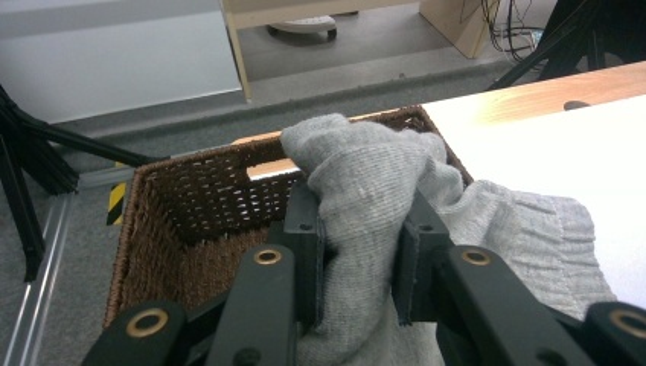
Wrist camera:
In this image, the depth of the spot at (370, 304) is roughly 8.3 centimeters.
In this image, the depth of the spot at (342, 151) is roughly 8.7 centimeters.
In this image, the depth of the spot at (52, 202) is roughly 120.4 centimeters.
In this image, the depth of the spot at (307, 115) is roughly 146.6 centimeters.
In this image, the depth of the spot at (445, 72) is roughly 163.3 centimeters.
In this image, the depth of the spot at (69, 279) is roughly 102.1 centimeters.
